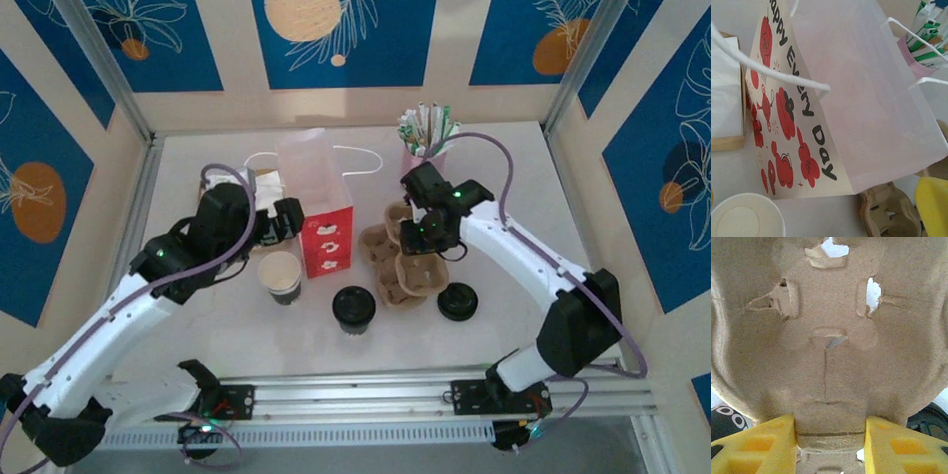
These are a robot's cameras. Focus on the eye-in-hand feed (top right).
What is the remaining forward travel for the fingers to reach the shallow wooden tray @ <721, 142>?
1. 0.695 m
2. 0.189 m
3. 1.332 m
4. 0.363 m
2. 0.189 m
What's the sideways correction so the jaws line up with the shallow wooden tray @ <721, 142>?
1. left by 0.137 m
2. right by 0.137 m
1. left by 0.137 m
